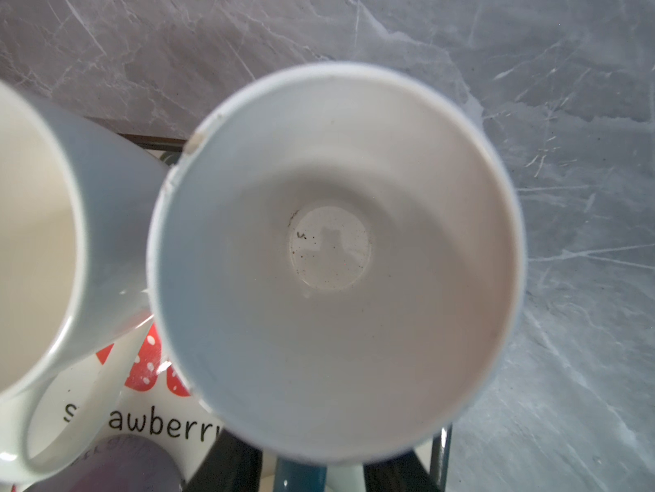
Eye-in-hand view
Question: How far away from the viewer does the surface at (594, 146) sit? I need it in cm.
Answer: That's 17 cm.

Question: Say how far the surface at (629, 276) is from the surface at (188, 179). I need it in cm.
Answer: My estimate is 23 cm.

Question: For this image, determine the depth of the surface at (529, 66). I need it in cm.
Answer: The surface at (529, 66) sits about 16 cm away.

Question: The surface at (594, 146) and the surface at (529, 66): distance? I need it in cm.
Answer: Around 6 cm.

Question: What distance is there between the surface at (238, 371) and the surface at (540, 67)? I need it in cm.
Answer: They're about 22 cm apart.

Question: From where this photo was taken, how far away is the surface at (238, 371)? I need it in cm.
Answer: Maybe 7 cm.

